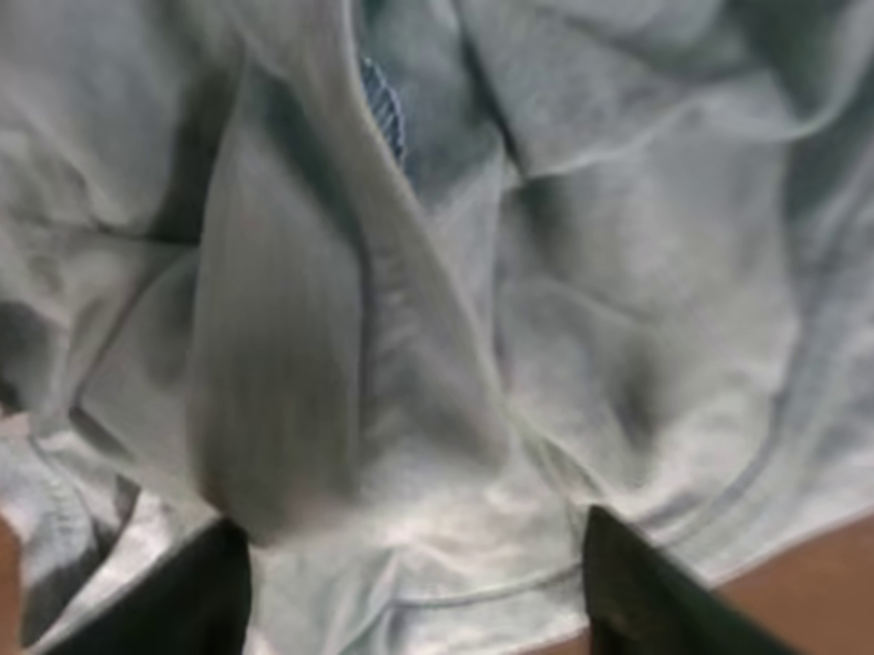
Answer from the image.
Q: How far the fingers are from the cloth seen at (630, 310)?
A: About 53mm from the cloth seen at (630, 310).
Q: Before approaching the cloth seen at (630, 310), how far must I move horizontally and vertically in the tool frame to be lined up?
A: Move the gripper 37mm to the right and 30mm up.
